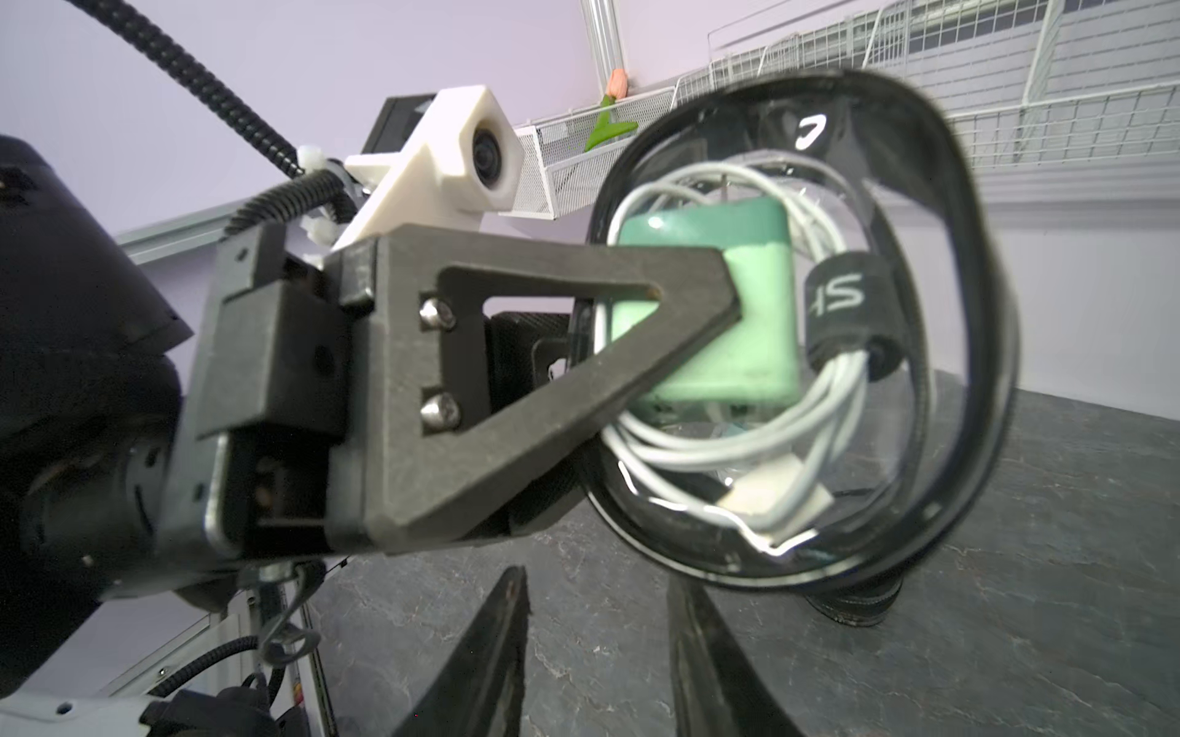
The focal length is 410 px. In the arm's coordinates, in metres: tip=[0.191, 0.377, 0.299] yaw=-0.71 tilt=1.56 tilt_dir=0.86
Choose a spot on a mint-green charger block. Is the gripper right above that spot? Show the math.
Mint-green charger block: at (759, 357)
Going straight down, the gripper lands at: (595, 593)
Gap right in the image ~ 0.044 m
Gap up in the image ~ 0.006 m
Image right, in the arm's axes = (cos(yaw), sin(yaw)) = (cos(-0.71), sin(-0.71)) = (0.758, -0.652)
Image up, in the arm's axes = (-sin(yaw), cos(yaw)) = (0.652, 0.758)
Move = gap right * image right + gap up * image up = 0.044 * (0.758, -0.652) + 0.006 * (0.652, 0.758) = (0.037, -0.024) m
New position = tip + move = (0.191, 0.377) + (0.037, -0.024) = (0.228, 0.353) m
Length of the move = sqrt(0.037**2 + (-0.024)**2) = 0.044 m
Lined up (within 0.02 m)? 0.044 >= 0.02, so no
